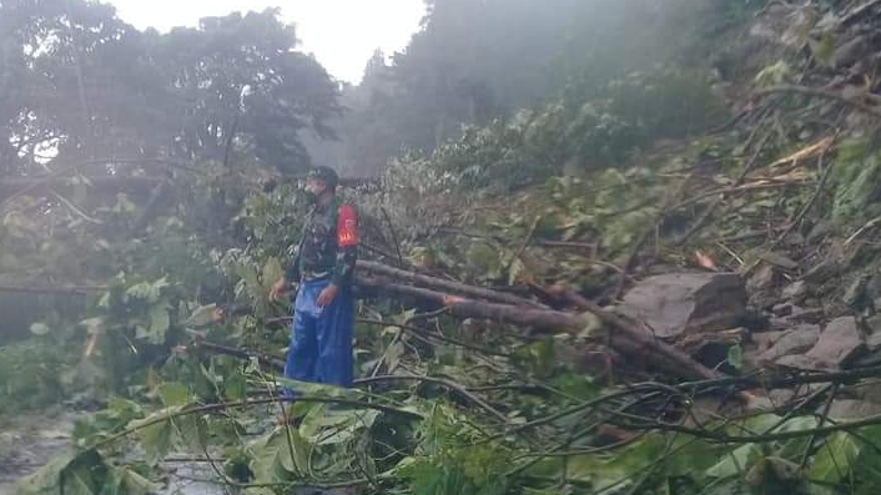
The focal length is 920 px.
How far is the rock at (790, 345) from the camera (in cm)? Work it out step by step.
Opposite edges: (760, 354), (818, 338)
Actual span ≈ 28.6 cm
Apparent span = √((818 - 760)² + (354 - 338)²) = 60 px
Distance = focal length × actual span / apparent span = 920 × 28.6 / 60 = 438.5 cm
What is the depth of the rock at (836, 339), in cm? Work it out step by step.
Opposite edges: (857, 318), (817, 368)
Actual span ≈ 27.4 cm
Apparent span = √((857 - 817)² + (368 - 318)²) = 64 px
Distance = focal length × actual span / apparent span = 920 × 27.4 / 64 = 393.9 cm
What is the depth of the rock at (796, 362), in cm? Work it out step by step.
Opposite edges: (775, 364), (815, 360)
Actual span ≈ 17.8 cm
Apparent span = √((815 - 775)² + (364 - 360)²) = 40 px
Distance = focal length × actual span / apparent span = 920 × 17.8 / 40 = 409.4 cm
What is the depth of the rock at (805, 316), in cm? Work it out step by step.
Opposite edges: (789, 316), (825, 316)
Actual span ≈ 18.6 cm
Apparent span = 825 - 789 = 36 px
Distance = focal length × actual span / apparent span = 920 × 18.6 / 36 = 475.3 cm
